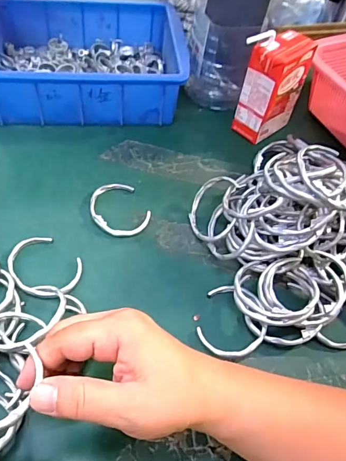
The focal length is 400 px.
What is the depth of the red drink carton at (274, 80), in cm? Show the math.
Endpoints: (286, 30), (253, 144)
Physical size ≈ 13.8 cm
Apparent size = √((286 - 253)² + (144 - 30)²) = 119 px
Distance from the camera = focal length · physical size / apparent size = 400 · 13.8 / 119 = 46.4 cm
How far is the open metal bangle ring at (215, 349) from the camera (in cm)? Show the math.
Endpoints: (209, 291), (258, 346)
Physical size ≈ 6.2 cm
Apparent size = √((258 - 209)² + (346 - 291)²) = 74 px
Distance from the camera = focal length · physical size / apparent size = 400 · 6.2 / 74 = 33.5 cm
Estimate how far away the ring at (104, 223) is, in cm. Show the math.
Endpoints: (89, 212), (151, 212)
Physical size ≈ 6.3 cm
Apparent size = 151 - 89 = 62 px
Distance from the camera = focal length · physical size / apparent size = 400 · 6.3 / 62 = 40.6 cm
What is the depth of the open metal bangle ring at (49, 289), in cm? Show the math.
Endpoints: (7, 266), (82, 266)
Physical size ≈ 6.8 cm
Apparent size = 82 - 7 = 75 px
Distance from the camera = focal length · physical size / apparent size = 400 · 6.8 / 75 = 36.3 cm
